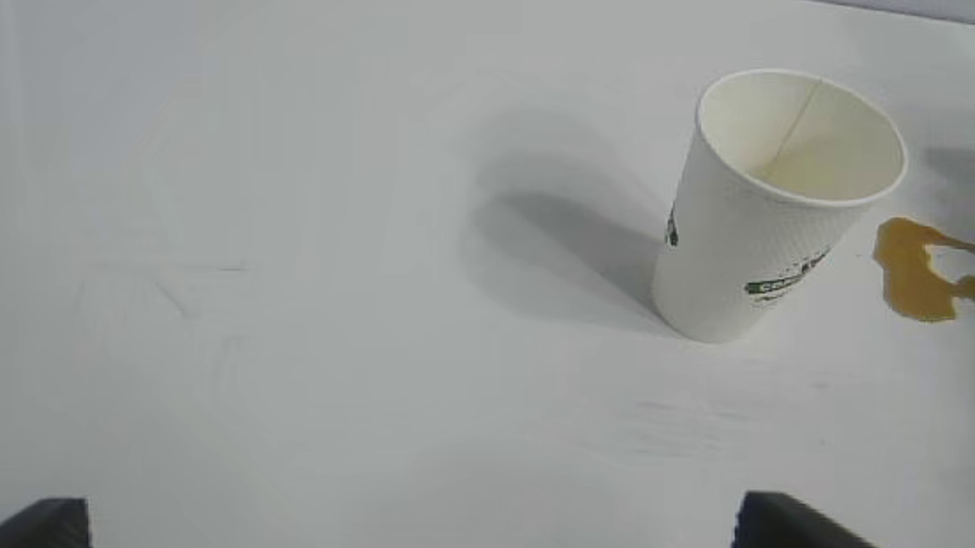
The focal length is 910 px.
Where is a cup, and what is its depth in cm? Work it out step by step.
Position in the image: (792, 154)
Edges: (694, 136), (818, 260)
Span in pixels = √((818 − 694)² + (260 − 136)²) = 175 px
Real span ≈ 8.0 cm
Distance from the camera = focal length × real span ÷ span in pixels = 910 × 8.0 ÷ 175 = 41.6 cm
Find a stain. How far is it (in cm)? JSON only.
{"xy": [917, 292], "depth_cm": 51.9}
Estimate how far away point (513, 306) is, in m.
0.48
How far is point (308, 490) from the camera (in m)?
0.40
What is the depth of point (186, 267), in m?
0.47
